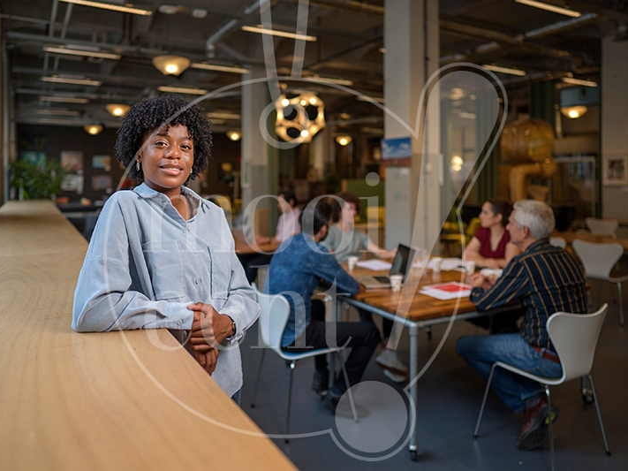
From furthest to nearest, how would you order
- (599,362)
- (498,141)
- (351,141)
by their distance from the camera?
1. (351,141)
2. (498,141)
3. (599,362)

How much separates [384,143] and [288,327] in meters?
3.99

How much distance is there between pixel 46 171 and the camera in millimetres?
8368

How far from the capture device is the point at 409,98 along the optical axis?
6099mm

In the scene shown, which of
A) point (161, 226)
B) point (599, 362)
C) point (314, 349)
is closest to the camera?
point (161, 226)

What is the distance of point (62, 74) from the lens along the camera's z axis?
1073 centimetres

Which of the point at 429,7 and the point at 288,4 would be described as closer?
the point at 429,7

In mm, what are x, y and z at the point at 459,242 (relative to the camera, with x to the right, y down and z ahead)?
(2575, 125, 8811)

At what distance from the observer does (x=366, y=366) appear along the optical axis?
3736 millimetres

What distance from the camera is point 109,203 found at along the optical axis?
1270 millimetres

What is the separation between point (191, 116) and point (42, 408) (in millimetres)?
909

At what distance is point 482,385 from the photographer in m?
3.68

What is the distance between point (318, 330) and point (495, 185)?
35.5 feet

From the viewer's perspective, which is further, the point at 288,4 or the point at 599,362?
the point at 288,4

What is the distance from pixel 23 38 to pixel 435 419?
8.68 metres

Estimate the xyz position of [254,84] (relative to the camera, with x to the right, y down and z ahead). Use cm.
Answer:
(-124, -315, 1031)

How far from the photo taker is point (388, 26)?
6400 millimetres

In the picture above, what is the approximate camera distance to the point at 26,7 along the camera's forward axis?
790 cm

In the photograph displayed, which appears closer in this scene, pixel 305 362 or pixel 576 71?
pixel 305 362

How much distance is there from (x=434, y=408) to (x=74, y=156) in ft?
61.0

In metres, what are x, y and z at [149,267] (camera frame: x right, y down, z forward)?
(-0.44, 0.09, 1.33)

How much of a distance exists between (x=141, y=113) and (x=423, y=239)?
17.6ft

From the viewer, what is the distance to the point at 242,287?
60.5 inches
